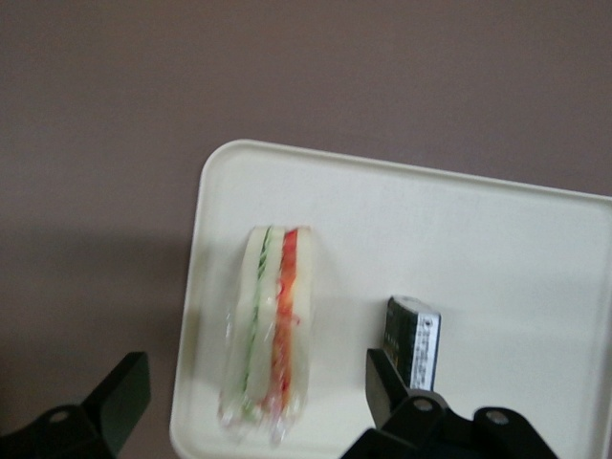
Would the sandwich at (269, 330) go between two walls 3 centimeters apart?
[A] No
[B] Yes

[A]

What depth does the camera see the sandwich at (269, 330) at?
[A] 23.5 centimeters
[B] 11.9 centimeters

[A]

